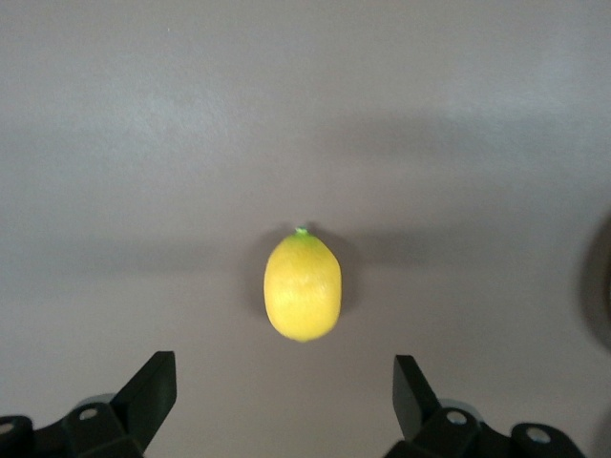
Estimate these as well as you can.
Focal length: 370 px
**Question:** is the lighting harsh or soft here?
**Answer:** The lighting is fairly soft and dim, with diffuse shadows on the surface.

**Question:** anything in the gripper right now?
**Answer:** no, it's empty

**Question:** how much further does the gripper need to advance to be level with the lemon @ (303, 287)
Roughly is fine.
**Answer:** 11 cm

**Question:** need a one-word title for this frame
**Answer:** Lemon

